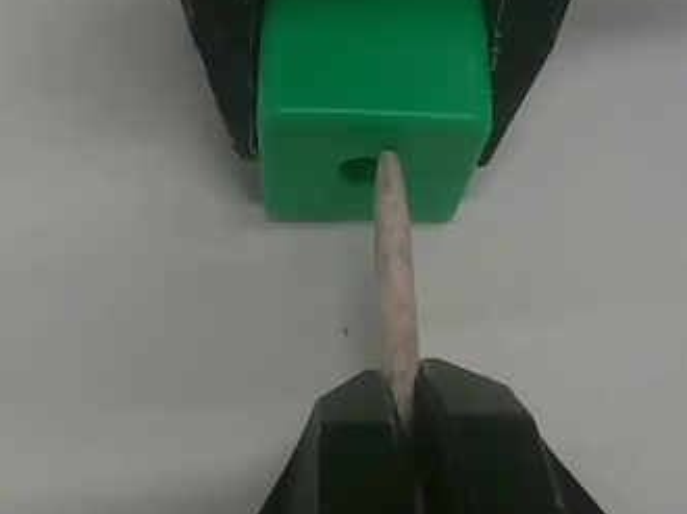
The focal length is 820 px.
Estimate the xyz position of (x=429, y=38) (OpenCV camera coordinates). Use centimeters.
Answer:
(1.1, -2.8, 10.7)

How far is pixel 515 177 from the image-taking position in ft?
0.42

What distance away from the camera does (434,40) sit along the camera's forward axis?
0.11 meters

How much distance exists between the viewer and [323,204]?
0.396 feet

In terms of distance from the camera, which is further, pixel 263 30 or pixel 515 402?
pixel 263 30

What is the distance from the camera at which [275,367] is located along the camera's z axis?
11.4cm

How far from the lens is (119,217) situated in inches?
4.87

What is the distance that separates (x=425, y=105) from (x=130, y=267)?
4.9cm

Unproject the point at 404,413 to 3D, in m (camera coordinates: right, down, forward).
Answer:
(0.007, 0.017, 0.088)

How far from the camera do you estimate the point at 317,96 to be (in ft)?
0.34

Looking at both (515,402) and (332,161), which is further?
(332,161)

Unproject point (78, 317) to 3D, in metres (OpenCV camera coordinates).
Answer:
(-0.038, 0.009, 0.117)

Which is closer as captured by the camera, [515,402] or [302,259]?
[515,402]

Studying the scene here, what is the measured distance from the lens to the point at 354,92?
0.10 m

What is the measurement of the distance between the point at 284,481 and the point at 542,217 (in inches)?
2.70

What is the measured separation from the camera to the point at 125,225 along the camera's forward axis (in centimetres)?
12.3

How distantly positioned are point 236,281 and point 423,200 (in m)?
0.03

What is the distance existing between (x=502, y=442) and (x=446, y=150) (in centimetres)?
4.7

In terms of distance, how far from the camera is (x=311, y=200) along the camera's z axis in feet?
0.39

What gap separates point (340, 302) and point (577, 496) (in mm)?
56

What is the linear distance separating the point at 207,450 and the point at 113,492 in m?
0.01
